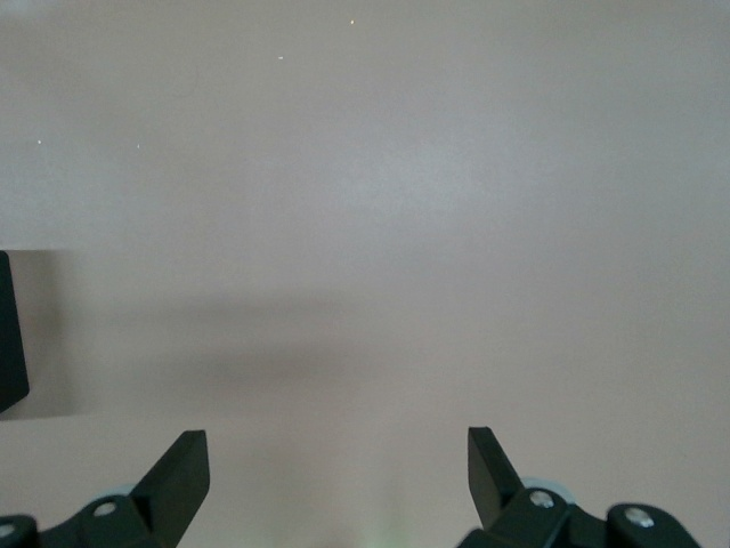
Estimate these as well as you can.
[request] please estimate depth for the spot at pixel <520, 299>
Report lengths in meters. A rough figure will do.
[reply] About 0.68 m.
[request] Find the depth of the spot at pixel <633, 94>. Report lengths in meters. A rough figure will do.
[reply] About 0.65 m.
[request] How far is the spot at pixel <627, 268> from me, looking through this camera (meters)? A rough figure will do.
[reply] About 0.68 m.
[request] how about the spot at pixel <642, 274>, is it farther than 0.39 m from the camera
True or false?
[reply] True.
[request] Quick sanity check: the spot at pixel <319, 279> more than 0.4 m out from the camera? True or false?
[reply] True.
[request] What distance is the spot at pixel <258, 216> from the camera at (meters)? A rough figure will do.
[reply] About 0.65 m.
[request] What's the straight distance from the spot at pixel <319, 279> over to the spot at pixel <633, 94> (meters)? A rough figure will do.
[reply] About 0.54 m.
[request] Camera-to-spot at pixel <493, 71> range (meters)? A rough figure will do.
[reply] About 0.64 m.
